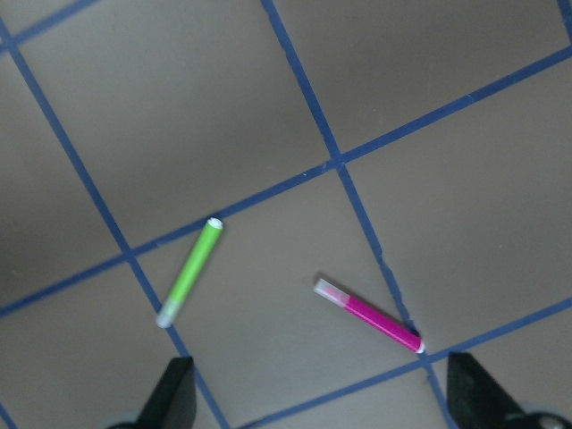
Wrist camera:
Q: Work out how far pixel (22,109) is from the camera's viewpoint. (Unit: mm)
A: 413 mm
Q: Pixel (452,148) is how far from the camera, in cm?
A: 40.2 cm
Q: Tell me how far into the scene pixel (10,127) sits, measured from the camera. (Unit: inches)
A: 16.4 in
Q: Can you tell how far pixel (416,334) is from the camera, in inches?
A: 17.5 in
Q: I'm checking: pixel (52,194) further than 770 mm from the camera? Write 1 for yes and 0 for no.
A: 0
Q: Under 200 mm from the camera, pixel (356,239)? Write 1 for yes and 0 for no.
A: 0
